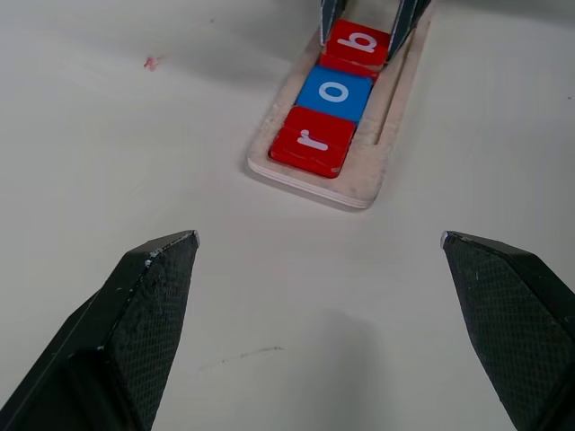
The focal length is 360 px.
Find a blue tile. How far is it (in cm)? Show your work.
Location: (336, 93)
Opposite edges: (305, 83), (366, 101)
Size in the image = √((366 − 305)² + (101 − 83)²) = 64 px
Physical size ≈ 3.0 cm
Distance from the camera = focal length × physical size ÷ size in the image = 360 × 3.0 ÷ 64 = 16.9 cm
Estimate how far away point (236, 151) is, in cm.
15.4
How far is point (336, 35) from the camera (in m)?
0.182
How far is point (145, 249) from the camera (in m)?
0.078
